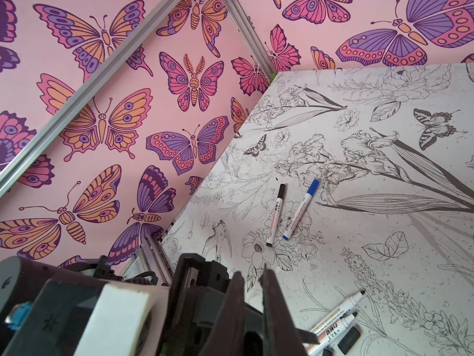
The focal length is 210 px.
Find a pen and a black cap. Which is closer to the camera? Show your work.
Pen: at (309, 195), depth: about 45.2 cm
Black cap: at (346, 342), depth: about 29.9 cm
Compare the depths: 29.9 < 45.2
Closer to the camera: black cap
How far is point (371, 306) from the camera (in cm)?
31.3
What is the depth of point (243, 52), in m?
0.776
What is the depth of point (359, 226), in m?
0.377
